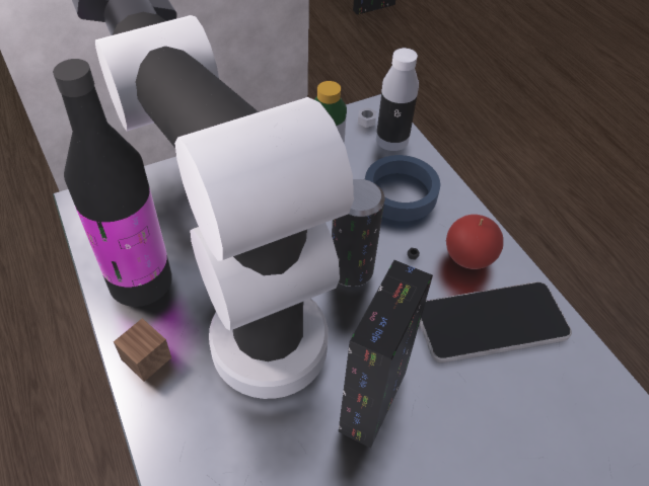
farther one between the box at column 381, row 350 and point column 372, row 263 = point column 372, row 263
farther one between the bottle at column 112, row 194 and the can at column 359, row 234 = the can
farther one between point column 80, row 252 and the nut at column 366, row 117 = the nut at column 366, row 117
farther one between point column 362, row 394 and point column 336, row 112 = point column 336, row 112
farther one between point column 21, row 333 and point column 375, row 404 = point column 21, row 333
